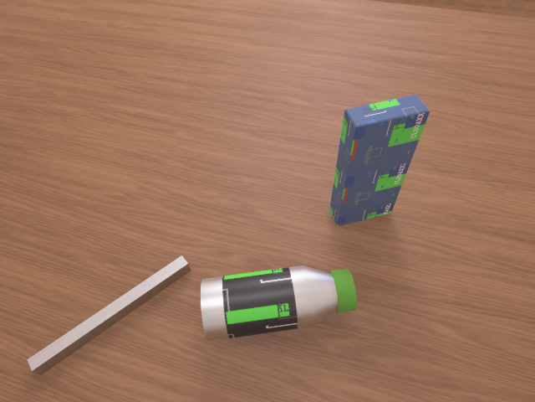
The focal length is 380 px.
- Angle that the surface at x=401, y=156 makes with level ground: 90 deg
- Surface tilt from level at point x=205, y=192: 0 deg
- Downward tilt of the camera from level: 53 deg
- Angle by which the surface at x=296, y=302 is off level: 32 deg
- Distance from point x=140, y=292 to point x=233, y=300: 8.5 centimetres
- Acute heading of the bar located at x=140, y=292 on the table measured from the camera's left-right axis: 39 deg
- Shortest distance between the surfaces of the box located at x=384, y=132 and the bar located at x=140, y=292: 13.1 centimetres
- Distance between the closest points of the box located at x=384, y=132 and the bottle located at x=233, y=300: 5.3 centimetres
